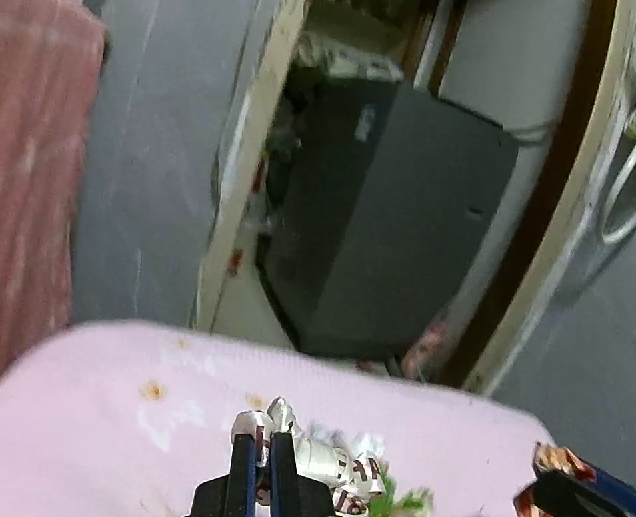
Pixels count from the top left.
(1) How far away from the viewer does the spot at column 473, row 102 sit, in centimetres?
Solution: 144.0cm
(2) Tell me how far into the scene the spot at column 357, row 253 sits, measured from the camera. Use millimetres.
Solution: 1103mm
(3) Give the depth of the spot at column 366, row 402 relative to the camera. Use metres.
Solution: 0.290m
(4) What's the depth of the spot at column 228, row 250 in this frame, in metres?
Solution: 0.635m
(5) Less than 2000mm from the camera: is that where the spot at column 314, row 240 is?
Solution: Yes
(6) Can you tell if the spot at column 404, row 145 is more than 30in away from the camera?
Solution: Yes
